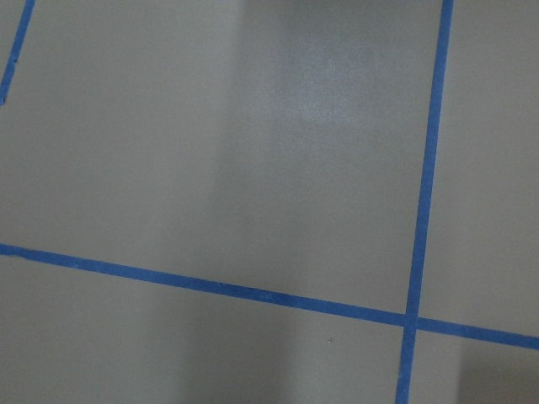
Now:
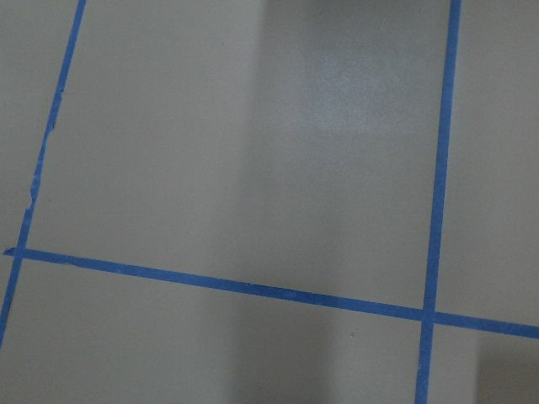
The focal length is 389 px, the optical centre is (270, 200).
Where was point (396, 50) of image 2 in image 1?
[386, 39]
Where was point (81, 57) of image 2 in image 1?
[39, 25]
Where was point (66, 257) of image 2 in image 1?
[14, 248]
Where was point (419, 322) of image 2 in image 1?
[401, 328]
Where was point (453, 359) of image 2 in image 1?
[434, 367]
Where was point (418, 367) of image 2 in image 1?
[399, 375]
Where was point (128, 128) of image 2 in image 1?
[91, 107]
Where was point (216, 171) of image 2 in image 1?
[188, 159]
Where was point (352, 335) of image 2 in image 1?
[330, 340]
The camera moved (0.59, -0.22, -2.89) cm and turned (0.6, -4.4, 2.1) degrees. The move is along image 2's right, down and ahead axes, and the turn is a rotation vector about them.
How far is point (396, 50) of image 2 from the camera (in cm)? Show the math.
Match in image 1: (386, 39)
Lens distortion: small
Corrected for the turn = (386, 39) rotated by (-0.6, 4.4, -2.1) degrees = (413, 35)
Shift in x = 413 - 396 = 17 px
Pixels from centre = 413 - 270 = 143 px
Depth = (focal length * move right - pixels from centre * move ahead) / shift = (389 * 0.59 - 143 * (-2.89)) / 17 = (229.51 - (-413.27)) / 17 = 642.78 / 17 = 37.8 cm
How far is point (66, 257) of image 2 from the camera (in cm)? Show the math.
Match in image 1: (14, 248)
Lens distortion: small
Corrected for the turn = (14, 248) rotated by (-0.6, 4.4, -2.1) degrees = (56, 258)
Shift in x = 56 - 66 = -10 px
Pixels from centre = 56 - 270 = -214 px
Depth = (focal length * move right - pixels from centre * move ahead) / shift = (389 * 0.59 - (-214) * (-2.89)) / (-10) = (229.51 - 618.46) / (-10) = -388.95 / (-10) = 38.9 cm
